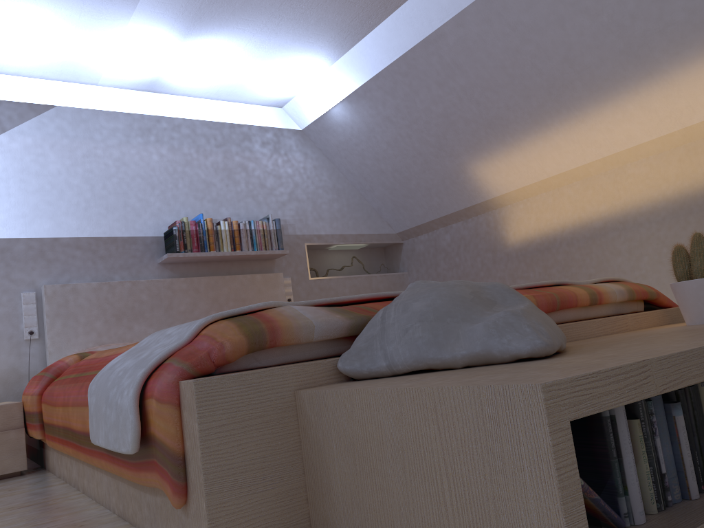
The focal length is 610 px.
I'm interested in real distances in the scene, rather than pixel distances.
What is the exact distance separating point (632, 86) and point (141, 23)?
2.80 metres

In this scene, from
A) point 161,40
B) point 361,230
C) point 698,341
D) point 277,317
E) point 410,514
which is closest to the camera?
point 410,514

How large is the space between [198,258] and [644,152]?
2925mm

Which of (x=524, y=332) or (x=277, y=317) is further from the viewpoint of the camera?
(x=277, y=317)

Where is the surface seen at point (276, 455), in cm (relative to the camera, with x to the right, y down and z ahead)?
(-15, 39, 123)

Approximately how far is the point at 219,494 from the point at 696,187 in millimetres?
3221

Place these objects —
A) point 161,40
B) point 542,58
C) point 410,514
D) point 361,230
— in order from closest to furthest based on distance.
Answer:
point 410,514
point 542,58
point 161,40
point 361,230

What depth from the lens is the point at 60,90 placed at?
408 cm

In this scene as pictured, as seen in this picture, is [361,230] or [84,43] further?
[361,230]

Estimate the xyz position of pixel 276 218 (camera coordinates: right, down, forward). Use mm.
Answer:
(-565, -338, 4578)

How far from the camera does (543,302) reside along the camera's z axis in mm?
1895

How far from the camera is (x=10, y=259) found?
373 cm

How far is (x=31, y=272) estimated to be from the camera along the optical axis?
3.78 meters

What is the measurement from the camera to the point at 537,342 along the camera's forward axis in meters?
1.18

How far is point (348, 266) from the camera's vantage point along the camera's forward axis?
529 centimetres

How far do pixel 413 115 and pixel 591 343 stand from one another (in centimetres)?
305

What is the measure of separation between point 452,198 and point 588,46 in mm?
1670

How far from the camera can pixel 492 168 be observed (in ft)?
14.1

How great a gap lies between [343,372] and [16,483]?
1976 mm

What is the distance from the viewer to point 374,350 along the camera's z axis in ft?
4.32

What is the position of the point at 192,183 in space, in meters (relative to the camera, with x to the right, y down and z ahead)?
(-1.17, -0.59, 4.48)

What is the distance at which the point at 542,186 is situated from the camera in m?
4.19

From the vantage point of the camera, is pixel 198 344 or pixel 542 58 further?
pixel 542 58
